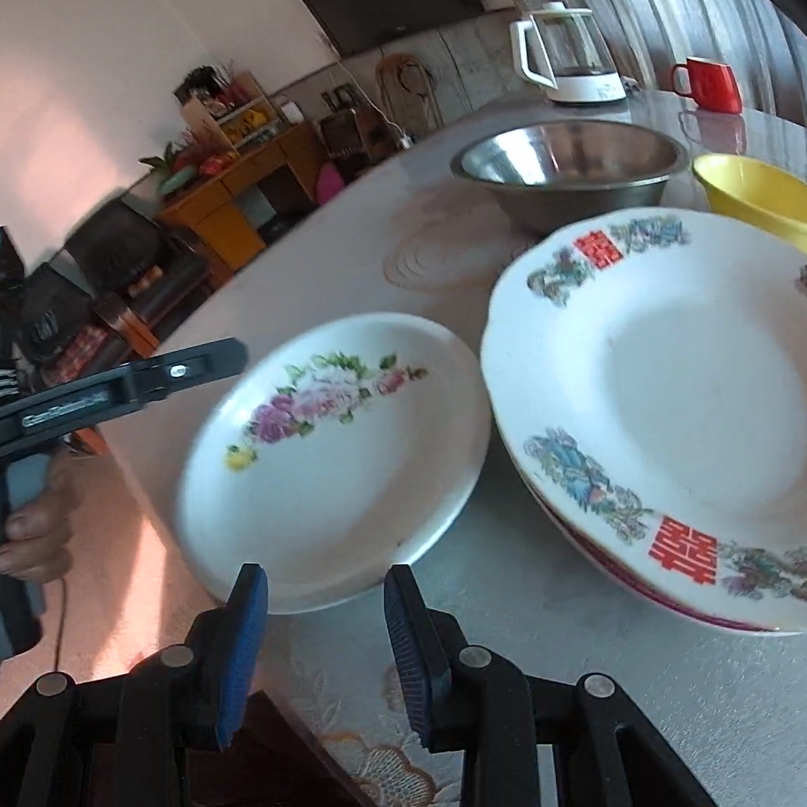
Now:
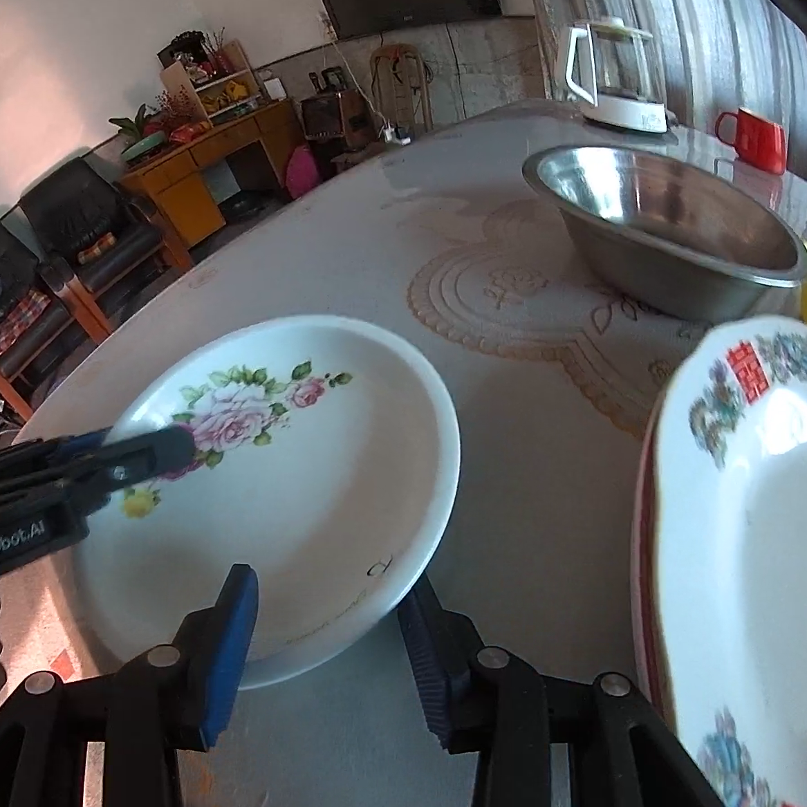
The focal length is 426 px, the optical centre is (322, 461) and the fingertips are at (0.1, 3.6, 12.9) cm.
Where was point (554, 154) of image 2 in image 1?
[477, 147]
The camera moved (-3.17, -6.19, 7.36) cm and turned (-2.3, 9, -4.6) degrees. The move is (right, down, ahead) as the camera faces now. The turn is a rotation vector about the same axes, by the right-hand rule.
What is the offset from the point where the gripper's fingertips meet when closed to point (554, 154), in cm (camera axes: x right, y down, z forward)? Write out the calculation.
Same point in image 1: (477, 147)
Lens distortion: too large to triangulate
Depth by eye ~ 17.2 cm
Right of the camera ~ 13.7 cm
Down from the camera ~ -18.0 cm
Offset = (right, down, depth) - fingertips = (13.7, -18.0, 17.2) - (0.1, 3.6, 12.9) = (13.6, -21.6, 4.3) cm
If I closed now, would that point be between the fingertips? no
